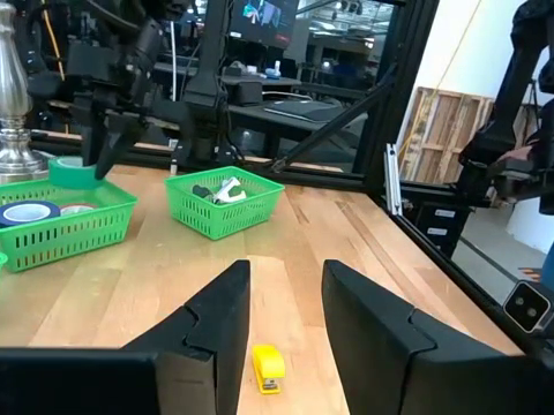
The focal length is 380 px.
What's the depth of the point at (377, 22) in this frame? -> about 346.7 centimeters
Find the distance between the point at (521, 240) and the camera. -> about 340.8 centimeters
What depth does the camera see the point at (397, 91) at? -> about 74.0 centimeters
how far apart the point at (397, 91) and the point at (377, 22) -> about 316.7 centimeters
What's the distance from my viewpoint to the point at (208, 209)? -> about 48.2 centimeters
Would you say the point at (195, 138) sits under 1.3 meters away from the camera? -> yes
